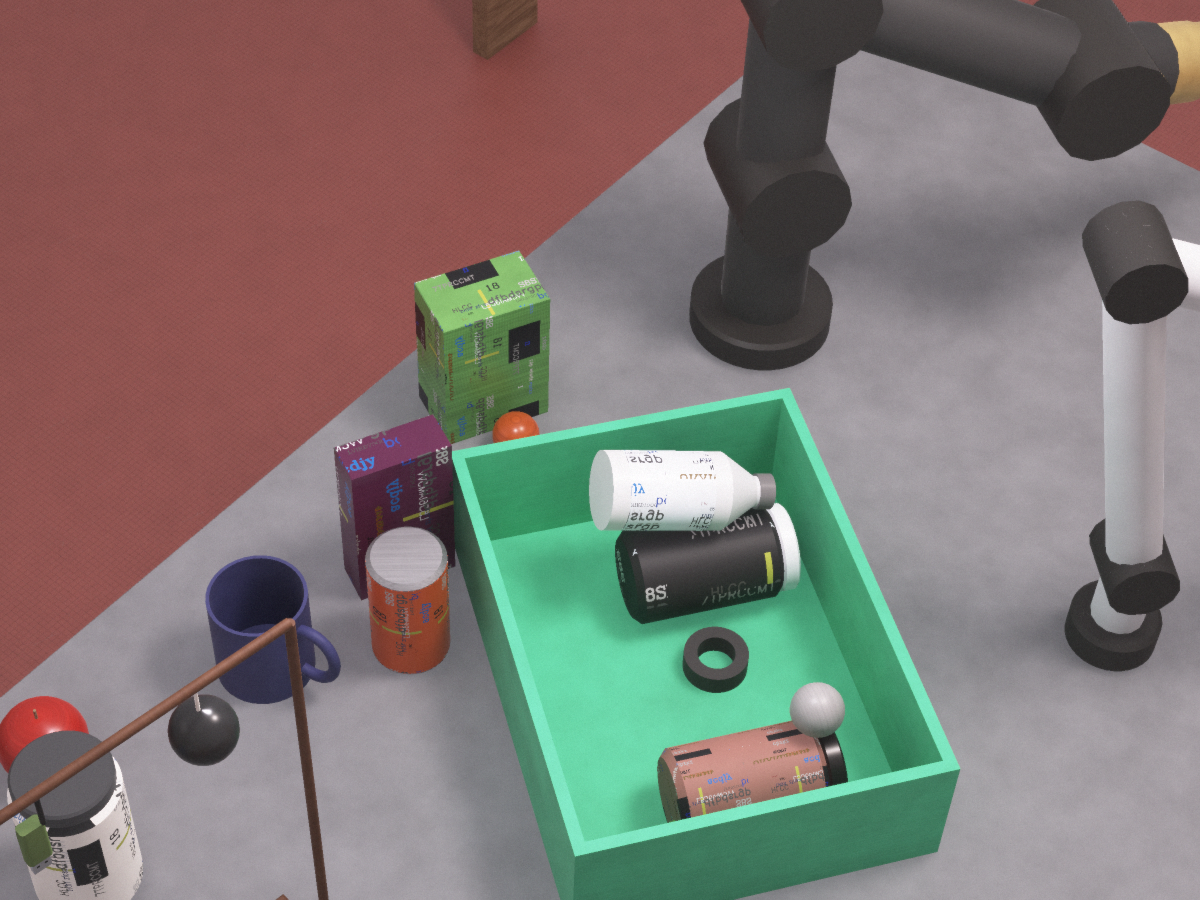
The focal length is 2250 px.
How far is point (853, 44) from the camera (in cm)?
184.9
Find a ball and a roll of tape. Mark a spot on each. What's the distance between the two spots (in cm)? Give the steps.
Ball: pixel (203, 730), depth ≈ 133.1 cm
Roll of tape: pixel (713, 675), depth ≈ 186.1 cm
Gap across the image ≈ 32.9 cm
Depth gap = 186.1 - 133.1 = 53.0 cm
Total distance = √(gap across the image² + depth gap²) = √(32.9² + 53.0²) = 62.4 cm
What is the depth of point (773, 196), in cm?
195.6
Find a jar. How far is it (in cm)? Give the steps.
Pixel: (707, 566)
Edge pixels: (619, 580), (797, 544)
Size in pixels = √((797 - 619)² + (580 - 544)²) = 182 px
Real size ≈ 15.2 cm
Distance = focal length · real size / size in pixels = 2250 · 15.2 / 182 = 187.9 cm
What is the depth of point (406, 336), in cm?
315.9
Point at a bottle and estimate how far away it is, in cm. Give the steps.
Pixel: (673, 490)
Edge pixels: (589, 490), (775, 490)
Size in pixels = 775 - 589 = 186 px
Real size ≈ 15.5 cm
Distance = focal length · real size / size in pixels = 2250 · 15.5 / 186 = 187.5 cm
